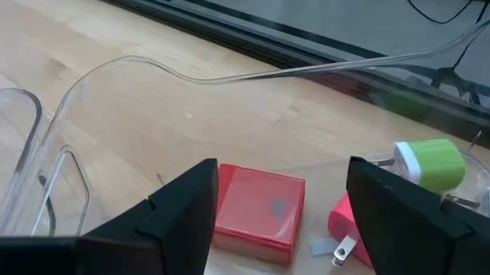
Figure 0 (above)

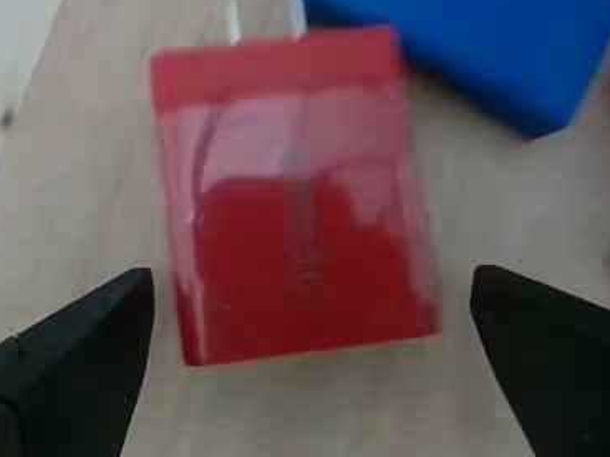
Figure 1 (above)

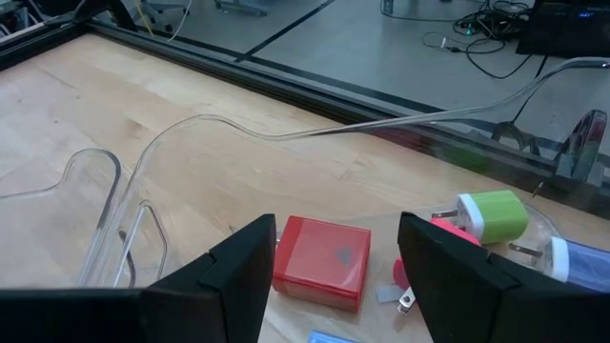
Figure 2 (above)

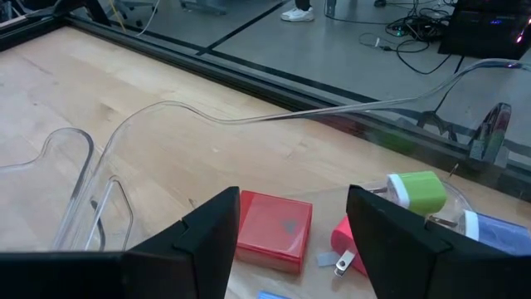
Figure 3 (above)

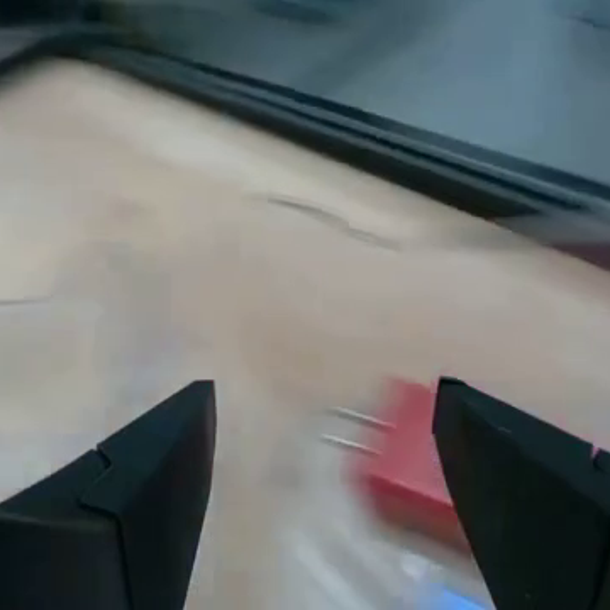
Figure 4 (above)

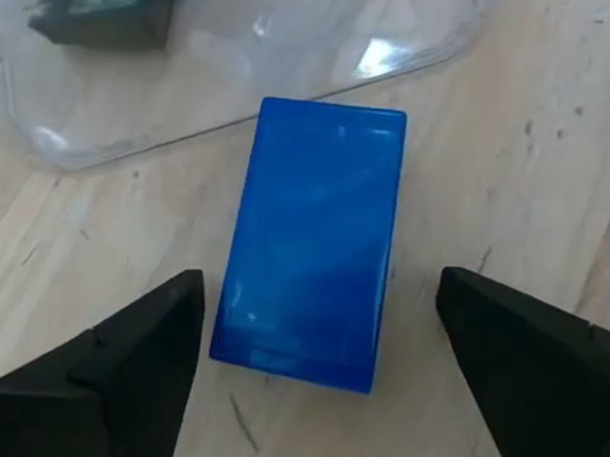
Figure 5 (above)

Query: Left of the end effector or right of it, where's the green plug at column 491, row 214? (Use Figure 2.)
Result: Right
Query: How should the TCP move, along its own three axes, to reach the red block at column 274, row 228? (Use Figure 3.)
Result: Left: 5 millimetres, down: 59 millimetres, forward: 59 millimetres
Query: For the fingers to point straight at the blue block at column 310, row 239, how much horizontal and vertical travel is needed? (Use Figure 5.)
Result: Left: 3 millimetres, up: 12 millimetres
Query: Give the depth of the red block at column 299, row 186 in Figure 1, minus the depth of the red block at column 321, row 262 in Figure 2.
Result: -85 millimetres
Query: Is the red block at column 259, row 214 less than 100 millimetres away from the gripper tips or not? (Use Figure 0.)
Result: Yes
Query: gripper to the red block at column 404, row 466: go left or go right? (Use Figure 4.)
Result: Right
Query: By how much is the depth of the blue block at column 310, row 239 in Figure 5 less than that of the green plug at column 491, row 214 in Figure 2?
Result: 79 millimetres
